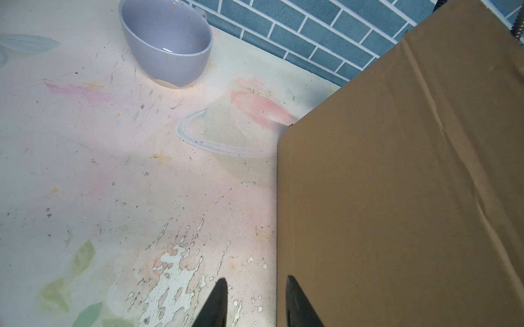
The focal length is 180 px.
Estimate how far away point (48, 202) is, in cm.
19.8
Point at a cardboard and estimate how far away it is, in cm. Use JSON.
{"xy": [401, 195], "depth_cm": 13.5}
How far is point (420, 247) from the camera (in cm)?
12.2
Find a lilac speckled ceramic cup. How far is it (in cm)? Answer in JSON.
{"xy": [168, 33], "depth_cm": 32.1}
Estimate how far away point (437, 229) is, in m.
0.116
